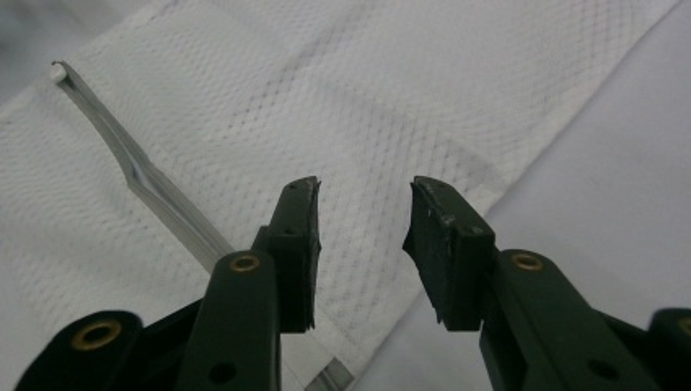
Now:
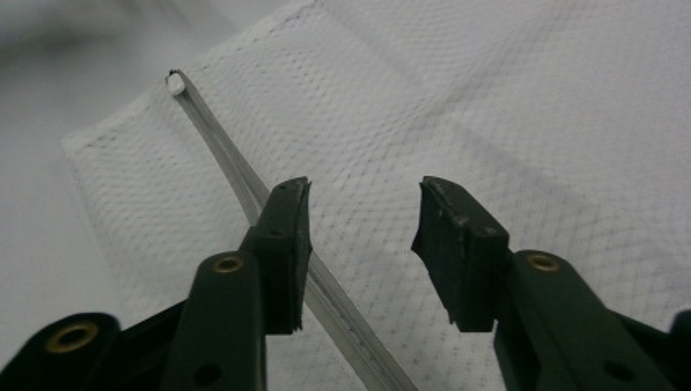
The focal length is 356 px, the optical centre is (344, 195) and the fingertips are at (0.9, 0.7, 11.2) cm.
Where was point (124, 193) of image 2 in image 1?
[11, 175]
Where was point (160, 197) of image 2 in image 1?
[47, 175]
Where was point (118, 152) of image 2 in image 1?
[4, 141]
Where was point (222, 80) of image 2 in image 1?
[105, 66]
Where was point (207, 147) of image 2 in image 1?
[92, 125]
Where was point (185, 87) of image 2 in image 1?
[67, 74]
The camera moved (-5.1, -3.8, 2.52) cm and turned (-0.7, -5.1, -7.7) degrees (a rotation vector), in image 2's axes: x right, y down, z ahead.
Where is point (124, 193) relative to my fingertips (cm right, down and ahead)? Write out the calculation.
In image 1: (11, 175)
Lens distortion: small
Without the rotation = (11, 175) rotated by (0.7, 5.1, 7.7) degrees = (71, 133)
Shift in y = 133 - 193 = -60 px
Pixels from centre = 133 - 195 = -62 px
Depth = (focal length · move down - pixels from centre · move ahead) / shift = (356 · (-3.8) - (-62) · 2.52) / (-60) = (-1352.8 - (-156.24)) / (-60) = -1196.56 / (-60) = 19.9 cm
Right of the camera ≈ -12.5 cm
Down from the camera ≈ -0.1 cm
From the fingertips = (right, down, depth) - fingertips = (-12.5, -0.1, 19.9) - (0.9, 0.7, 11.2) = (-13.4, -0.8, 8.7) cm
If I closed now, would that point be between the fingertips? no
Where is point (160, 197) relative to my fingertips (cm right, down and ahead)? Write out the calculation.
In image 1: (47, 175)
Lens distortion: small
Without the rotation = (47, 175) rotated by (0.7, 5.1, 7.7) degrees = (102, 137)
Shift in y = 137 - 197 = -60 px
Pixels from centre = 137 - 195 = -58 px
Depth = (focal length · move down - pixels from centre · move ahead) / shift = (356 · (-3.8) - (-58) · 2.52) / (-60) = (-1352.8 - (-146.16)) / (-60) = -1206.64 / (-60) = 20.1 cm
Right of the camera = (x - centre x) · depth / focal length = (160 - 344) · 20.1 / 356 = -10.4 cm
Down from the camera = (y - centre y) · depth / focal length = (197 - 195) · 20.1 / 356 = 0.1 cm
From the fingertips = (right, down, depth) - fingertips = (-10.4, 0.1, 20.1) - (0.9, 0.7, 11.2) = (-11.3, -0.6, 8.9) cm
If I closed now, would that point be between the fingertips? no
